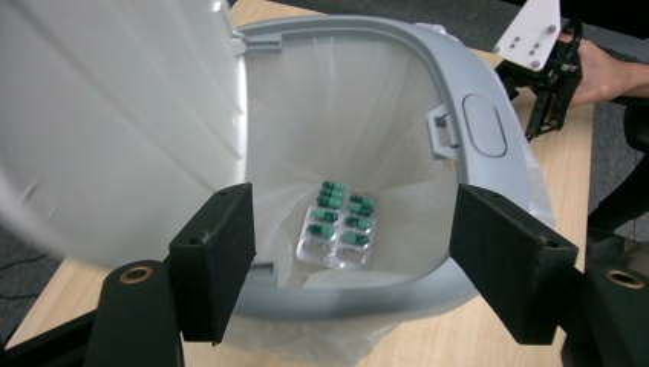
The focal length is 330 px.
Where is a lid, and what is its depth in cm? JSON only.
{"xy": [123, 80], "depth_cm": 10.8}
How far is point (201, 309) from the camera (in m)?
0.069
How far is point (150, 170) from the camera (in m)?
0.121
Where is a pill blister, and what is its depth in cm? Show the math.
Position in the image: (339, 227)
Opposite edges: (305, 218), (375, 234)
Span in the image = √((375 − 305)² + (234 − 218)²) = 72 px
Actual span ≈ 5.9 cm
Depth = focal length × actual span / span in the image = 330 × 5.9 / 72 = 27.0 cm
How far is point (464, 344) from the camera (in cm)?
36.4
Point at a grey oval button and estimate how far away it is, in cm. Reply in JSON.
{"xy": [481, 113], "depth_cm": 18.7}
